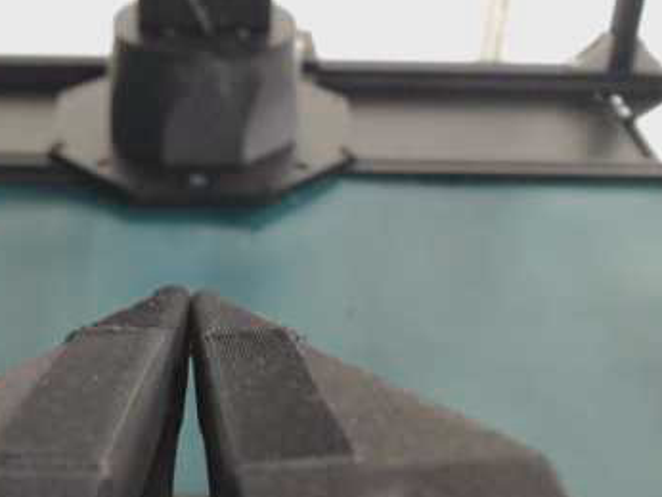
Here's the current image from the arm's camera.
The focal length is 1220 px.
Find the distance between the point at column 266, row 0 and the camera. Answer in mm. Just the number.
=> 687
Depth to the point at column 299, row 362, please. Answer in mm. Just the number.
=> 93
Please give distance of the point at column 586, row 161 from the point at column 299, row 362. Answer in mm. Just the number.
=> 750
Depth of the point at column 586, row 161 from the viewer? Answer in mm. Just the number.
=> 820
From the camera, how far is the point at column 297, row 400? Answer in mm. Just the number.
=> 82
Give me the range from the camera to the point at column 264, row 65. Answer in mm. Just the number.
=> 709
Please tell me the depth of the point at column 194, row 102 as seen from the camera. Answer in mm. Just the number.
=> 707
